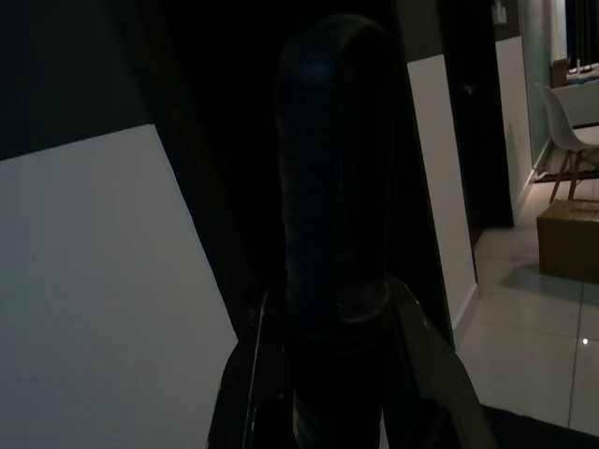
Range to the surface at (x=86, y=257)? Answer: The estimated depth of the surface at (x=86, y=257) from the camera is 364 millimetres.
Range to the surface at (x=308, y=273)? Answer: The estimated depth of the surface at (x=308, y=273) from the camera is 68 millimetres.
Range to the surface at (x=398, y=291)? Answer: The estimated depth of the surface at (x=398, y=291) from the camera is 79 millimetres.
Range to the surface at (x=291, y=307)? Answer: The estimated depth of the surface at (x=291, y=307) from the camera is 73 millimetres.
